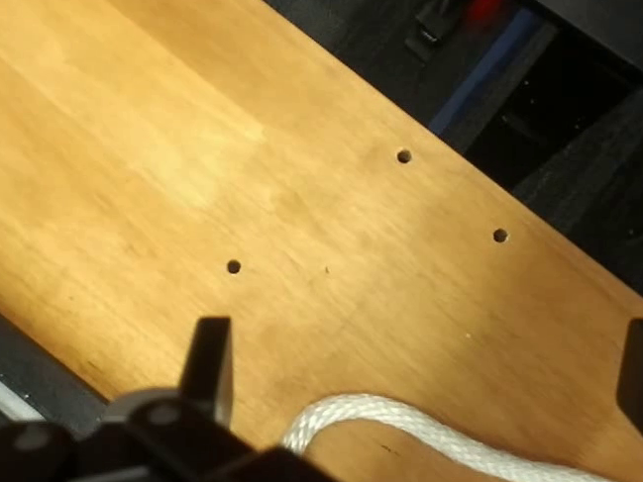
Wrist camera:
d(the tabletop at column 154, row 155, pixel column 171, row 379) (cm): 15
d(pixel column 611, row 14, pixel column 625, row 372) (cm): 35
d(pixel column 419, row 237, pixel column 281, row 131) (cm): 12
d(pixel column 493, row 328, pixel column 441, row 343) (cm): 3
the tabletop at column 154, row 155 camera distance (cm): 49
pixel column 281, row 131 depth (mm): 487
